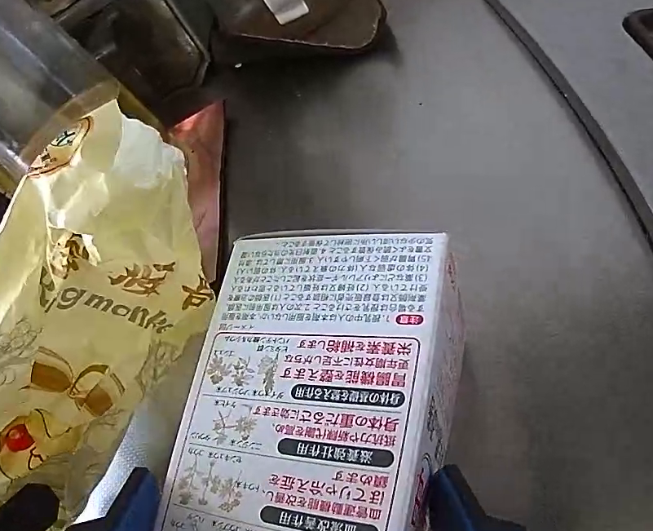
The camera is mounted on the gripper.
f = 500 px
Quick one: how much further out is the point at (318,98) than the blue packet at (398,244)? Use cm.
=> not found
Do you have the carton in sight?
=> yes
